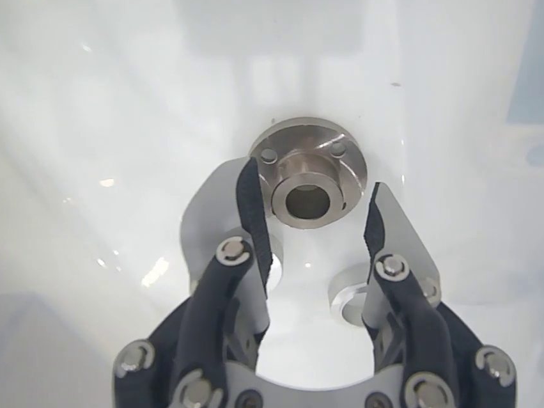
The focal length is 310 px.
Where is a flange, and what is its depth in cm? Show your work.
Location: (351, 163)
Endpoints: (294, 118), (329, 224)
Apparent size = sqrt((329 - 294)^2 + (224 - 118)^2) = 112 px
Physical size ≈ 4.9 cm
Depth = focal length * physical size / apparent size = 310 * 4.9 / 112 = 13.6 cm
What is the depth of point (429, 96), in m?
0.130
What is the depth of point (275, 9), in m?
0.110
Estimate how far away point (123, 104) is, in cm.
12.6
